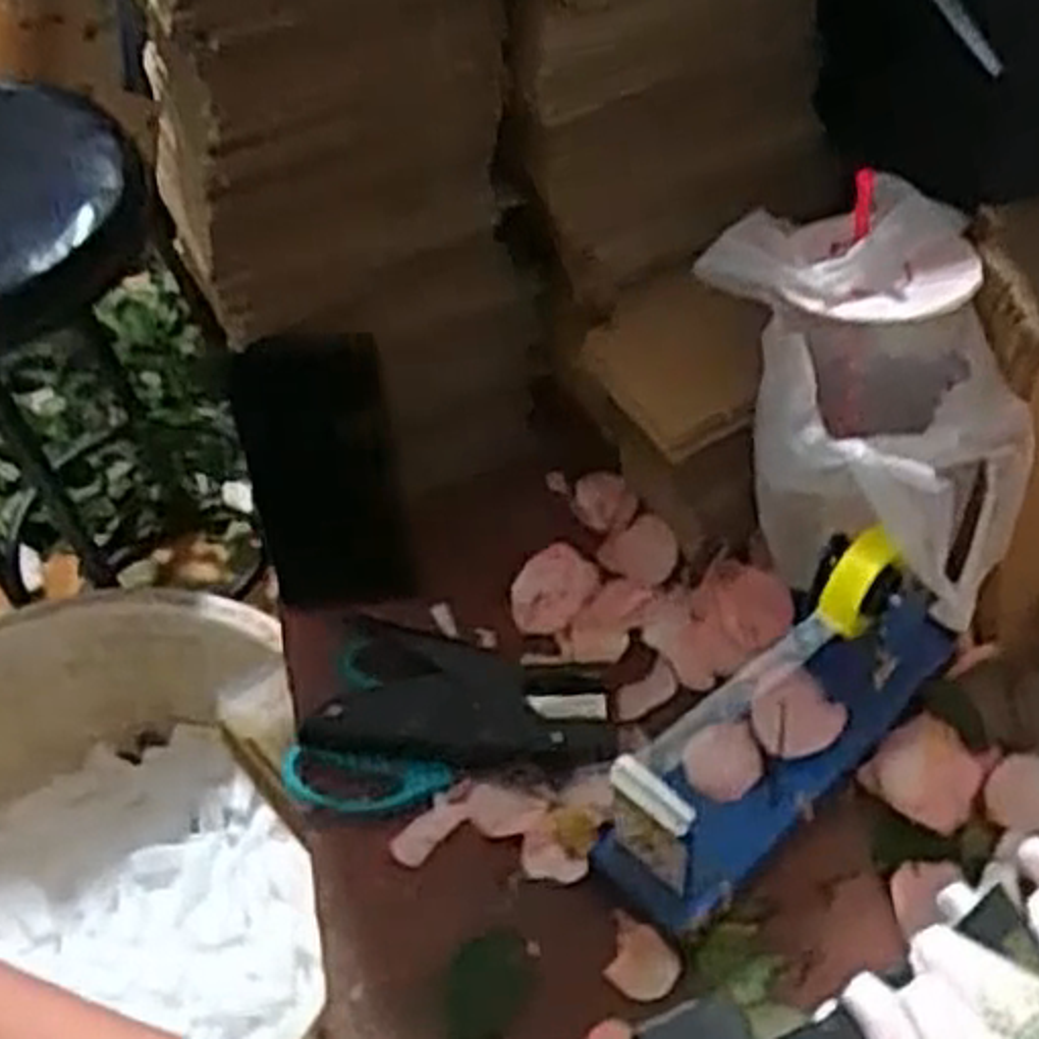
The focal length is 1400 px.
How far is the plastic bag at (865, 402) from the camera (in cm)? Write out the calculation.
Edge pixels: (865, 179), (974, 614)
Actual size ≈ 20.4 cm
Size in the image = sqrt((974 - 865)^2 + (614 - 179)^2) = 448 px
Distance = focal length * actual size / size in the image = 1400 * 20.4 / 448 = 63.7 cm
